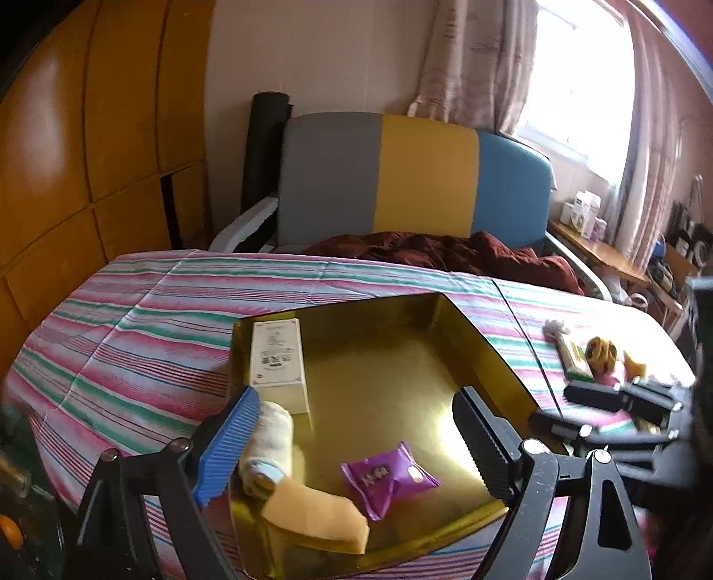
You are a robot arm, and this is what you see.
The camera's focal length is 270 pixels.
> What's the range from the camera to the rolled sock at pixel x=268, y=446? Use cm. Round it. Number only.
19
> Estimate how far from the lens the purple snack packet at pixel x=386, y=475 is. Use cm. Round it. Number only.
18
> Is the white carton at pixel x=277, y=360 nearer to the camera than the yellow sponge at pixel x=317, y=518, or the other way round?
yellow sponge
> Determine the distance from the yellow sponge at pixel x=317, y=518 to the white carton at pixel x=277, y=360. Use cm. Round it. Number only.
16
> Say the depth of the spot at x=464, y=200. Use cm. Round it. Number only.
93
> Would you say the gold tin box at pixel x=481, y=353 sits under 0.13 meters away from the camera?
No
